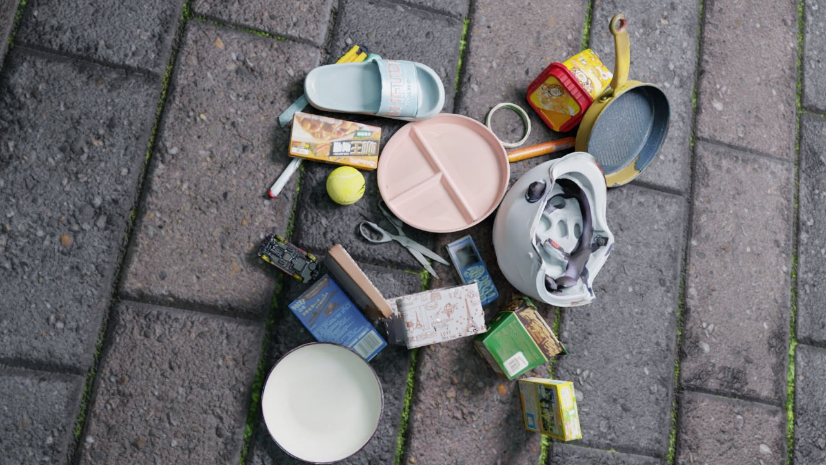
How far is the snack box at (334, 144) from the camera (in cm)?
102.5
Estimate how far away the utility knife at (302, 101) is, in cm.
105.7
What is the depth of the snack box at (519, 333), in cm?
99.9
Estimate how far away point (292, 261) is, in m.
0.971
